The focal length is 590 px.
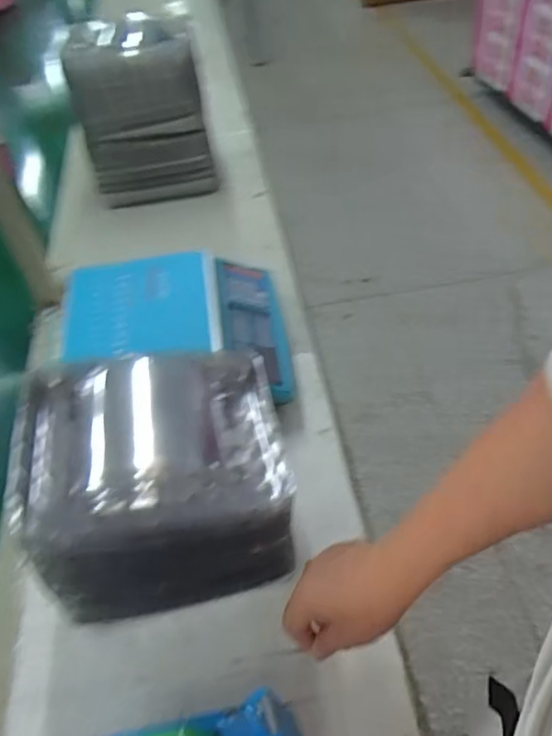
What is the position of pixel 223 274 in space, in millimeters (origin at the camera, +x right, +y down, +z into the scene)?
(-80, -142, 893)

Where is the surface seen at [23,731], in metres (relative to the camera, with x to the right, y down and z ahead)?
(-0.247, 0.355, 0.573)

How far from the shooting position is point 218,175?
4.023 ft

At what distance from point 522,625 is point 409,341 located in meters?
0.896

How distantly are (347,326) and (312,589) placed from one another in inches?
57.07

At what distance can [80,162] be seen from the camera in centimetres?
115.4

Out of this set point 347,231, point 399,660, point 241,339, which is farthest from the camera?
point 347,231

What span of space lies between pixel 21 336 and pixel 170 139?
567 millimetres

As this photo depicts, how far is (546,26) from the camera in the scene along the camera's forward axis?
2314 mm

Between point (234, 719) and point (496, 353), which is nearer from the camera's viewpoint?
point (234, 719)

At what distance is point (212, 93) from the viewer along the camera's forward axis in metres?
1.389

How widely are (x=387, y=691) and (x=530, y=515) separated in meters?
0.273

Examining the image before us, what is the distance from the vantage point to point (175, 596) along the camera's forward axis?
591mm

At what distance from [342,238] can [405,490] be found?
1031 millimetres

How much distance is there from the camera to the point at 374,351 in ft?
6.054

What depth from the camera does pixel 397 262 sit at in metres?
2.106

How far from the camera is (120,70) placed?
1.013 m

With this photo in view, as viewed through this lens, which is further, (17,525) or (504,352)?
(504,352)

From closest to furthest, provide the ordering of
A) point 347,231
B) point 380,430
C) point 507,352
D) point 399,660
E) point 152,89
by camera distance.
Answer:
point 399,660, point 152,89, point 380,430, point 507,352, point 347,231

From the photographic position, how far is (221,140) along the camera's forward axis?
4.442 feet

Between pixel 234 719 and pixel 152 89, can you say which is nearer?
pixel 234 719

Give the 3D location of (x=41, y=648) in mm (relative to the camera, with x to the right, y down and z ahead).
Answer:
(-250, 300, 626)

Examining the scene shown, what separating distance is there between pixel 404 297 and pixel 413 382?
1.271 ft
